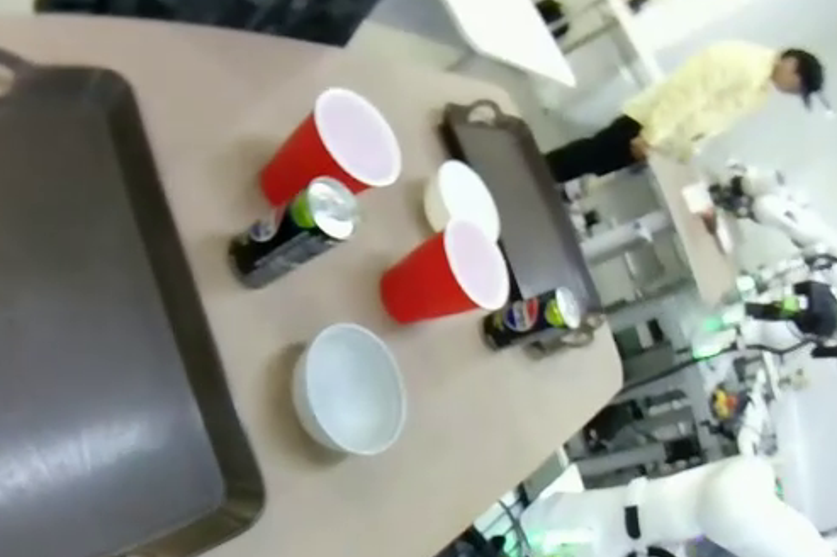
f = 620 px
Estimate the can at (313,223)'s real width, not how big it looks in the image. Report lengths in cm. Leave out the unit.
4.7
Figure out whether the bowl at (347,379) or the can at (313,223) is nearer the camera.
can
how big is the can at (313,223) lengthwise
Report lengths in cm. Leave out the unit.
11.8
